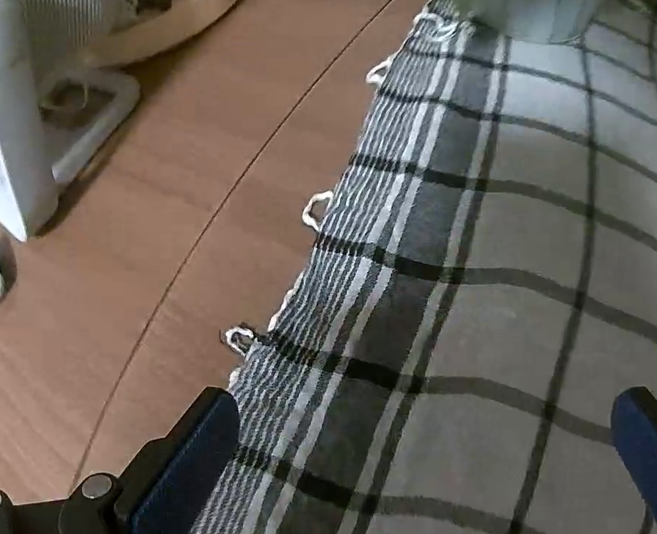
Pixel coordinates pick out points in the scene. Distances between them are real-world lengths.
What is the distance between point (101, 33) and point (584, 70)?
0.33 metres

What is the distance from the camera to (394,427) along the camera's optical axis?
0.17m

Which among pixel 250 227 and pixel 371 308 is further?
pixel 250 227

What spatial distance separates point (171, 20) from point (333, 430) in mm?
322

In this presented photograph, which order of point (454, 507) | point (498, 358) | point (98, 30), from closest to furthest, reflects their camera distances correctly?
point (454, 507) < point (498, 358) < point (98, 30)

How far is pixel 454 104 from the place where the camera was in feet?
0.82

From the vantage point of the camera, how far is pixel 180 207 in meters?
0.25

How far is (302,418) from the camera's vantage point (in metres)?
0.18

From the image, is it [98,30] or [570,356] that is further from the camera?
[98,30]

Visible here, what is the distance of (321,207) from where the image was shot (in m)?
0.23

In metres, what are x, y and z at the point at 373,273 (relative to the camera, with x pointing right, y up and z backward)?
(0.020, -0.003, -0.205)

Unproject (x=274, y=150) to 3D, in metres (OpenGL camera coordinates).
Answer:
(-0.034, 0.068, -0.259)

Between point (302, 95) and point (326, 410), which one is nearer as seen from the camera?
point (326, 410)

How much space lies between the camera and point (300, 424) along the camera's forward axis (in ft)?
0.59

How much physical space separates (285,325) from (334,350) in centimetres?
2.6

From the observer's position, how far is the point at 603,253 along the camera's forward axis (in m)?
0.19

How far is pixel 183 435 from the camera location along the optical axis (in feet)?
0.30

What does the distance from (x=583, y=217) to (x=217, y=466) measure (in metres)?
0.20

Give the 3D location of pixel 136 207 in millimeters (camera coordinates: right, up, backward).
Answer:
(-118, 35, -256)

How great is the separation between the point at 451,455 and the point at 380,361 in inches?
1.95

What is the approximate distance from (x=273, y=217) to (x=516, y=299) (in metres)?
0.13

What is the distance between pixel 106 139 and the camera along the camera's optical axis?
29.0 centimetres

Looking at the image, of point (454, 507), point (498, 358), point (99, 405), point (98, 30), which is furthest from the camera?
point (98, 30)
